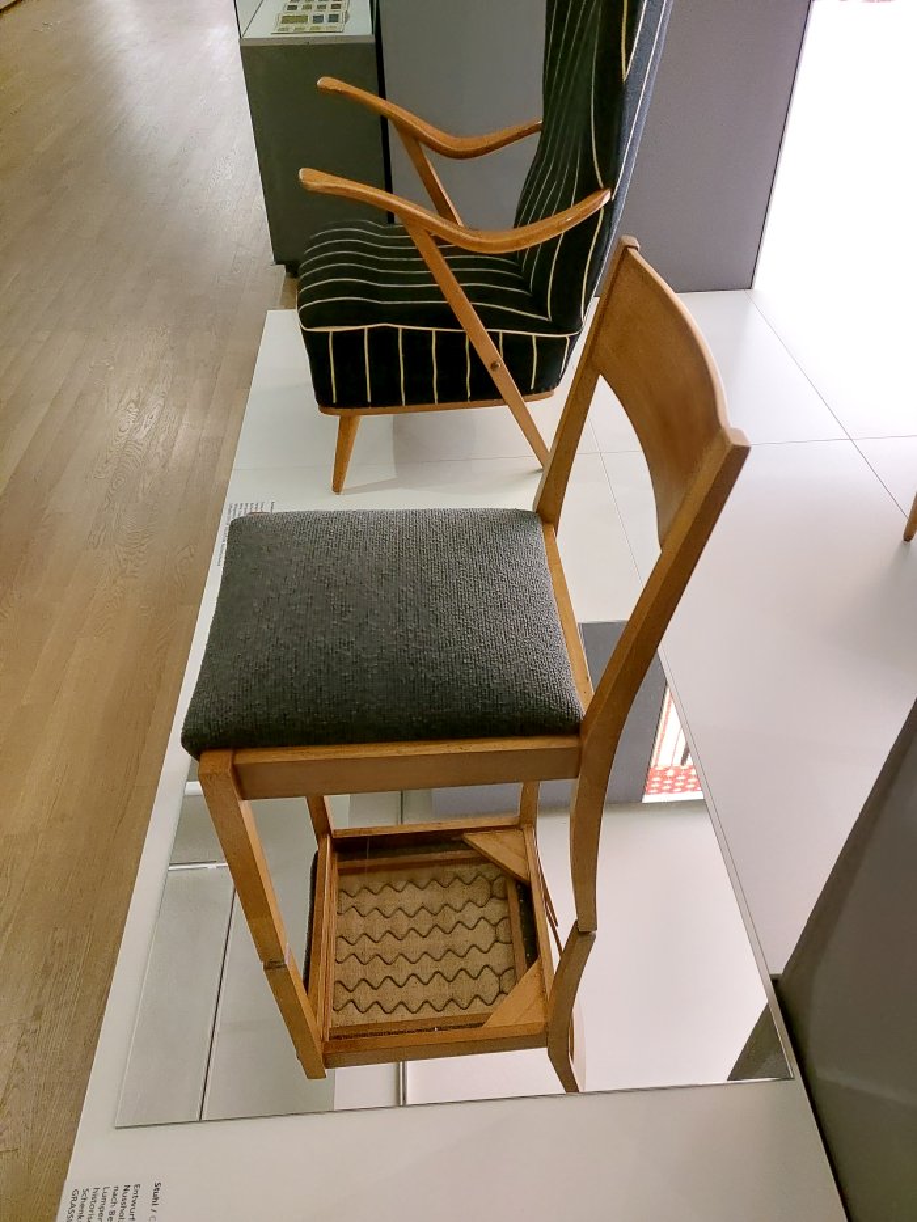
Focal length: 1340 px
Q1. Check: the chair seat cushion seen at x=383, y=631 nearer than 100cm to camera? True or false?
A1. False.

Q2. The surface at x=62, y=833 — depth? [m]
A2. 2.089m.

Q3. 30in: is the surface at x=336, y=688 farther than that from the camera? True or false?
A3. True.

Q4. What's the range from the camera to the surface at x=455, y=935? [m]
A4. 1.766m.

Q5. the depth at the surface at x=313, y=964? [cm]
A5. 172.9cm.

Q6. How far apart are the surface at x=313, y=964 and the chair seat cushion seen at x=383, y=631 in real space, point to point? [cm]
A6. 47.7cm.

